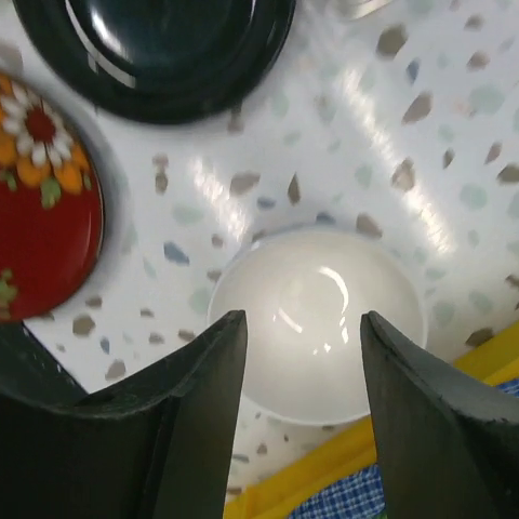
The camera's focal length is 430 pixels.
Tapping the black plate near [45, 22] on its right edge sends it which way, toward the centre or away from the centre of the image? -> Away from the centre.
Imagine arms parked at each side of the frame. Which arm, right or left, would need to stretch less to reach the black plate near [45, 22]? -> Left.
